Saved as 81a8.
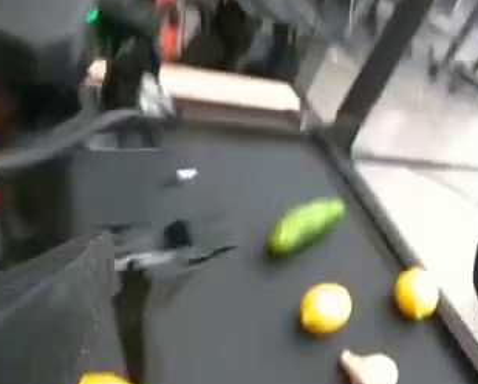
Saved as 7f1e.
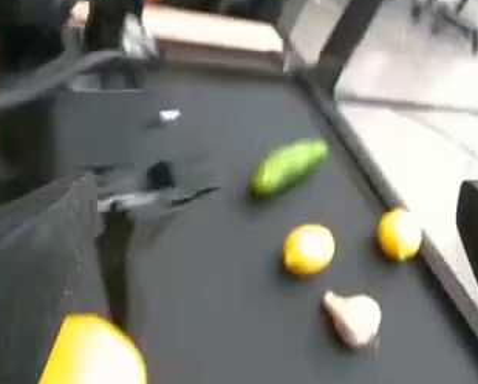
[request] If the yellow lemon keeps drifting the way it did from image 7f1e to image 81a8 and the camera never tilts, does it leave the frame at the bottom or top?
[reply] bottom
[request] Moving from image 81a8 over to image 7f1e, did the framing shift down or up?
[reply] down
